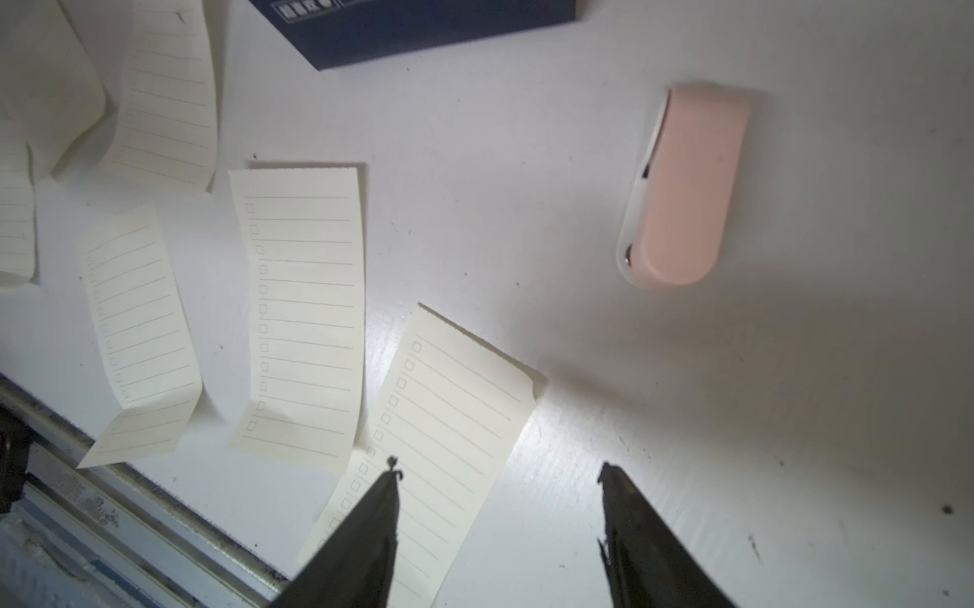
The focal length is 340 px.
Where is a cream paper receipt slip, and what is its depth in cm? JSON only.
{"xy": [451, 410], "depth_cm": 16.7}
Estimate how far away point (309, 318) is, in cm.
18.1
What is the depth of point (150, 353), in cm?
20.7
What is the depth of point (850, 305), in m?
0.130
